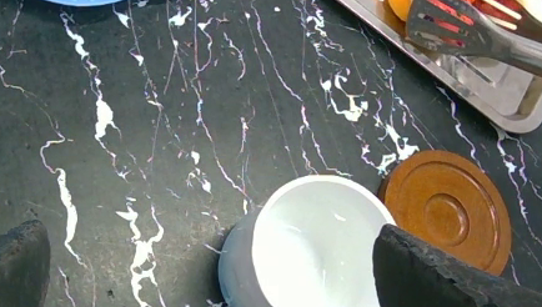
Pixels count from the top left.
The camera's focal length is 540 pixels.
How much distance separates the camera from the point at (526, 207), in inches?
18.0 in or so.
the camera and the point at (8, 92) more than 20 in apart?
no
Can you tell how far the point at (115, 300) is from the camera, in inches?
About 12.8 in.
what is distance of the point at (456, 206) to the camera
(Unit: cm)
Depth: 42.4 cm.
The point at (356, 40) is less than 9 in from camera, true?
no
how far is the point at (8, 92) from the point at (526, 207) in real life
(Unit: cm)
~40.6 cm
